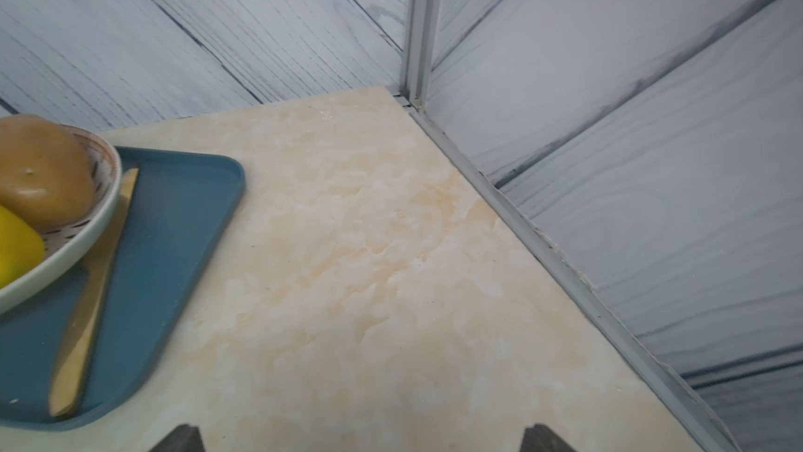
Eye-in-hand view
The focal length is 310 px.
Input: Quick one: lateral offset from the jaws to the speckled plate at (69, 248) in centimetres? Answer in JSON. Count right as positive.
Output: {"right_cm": -18.2}
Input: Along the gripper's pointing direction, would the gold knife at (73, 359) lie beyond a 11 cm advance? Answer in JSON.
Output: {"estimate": false}
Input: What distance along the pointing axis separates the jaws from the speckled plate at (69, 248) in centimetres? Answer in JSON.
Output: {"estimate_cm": 10.3}
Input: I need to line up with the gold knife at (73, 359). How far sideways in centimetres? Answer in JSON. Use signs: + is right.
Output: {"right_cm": -16.9}
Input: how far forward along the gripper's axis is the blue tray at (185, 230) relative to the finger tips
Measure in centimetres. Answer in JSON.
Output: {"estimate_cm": 16.1}
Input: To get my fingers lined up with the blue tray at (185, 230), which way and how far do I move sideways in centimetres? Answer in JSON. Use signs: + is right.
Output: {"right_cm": -14.8}
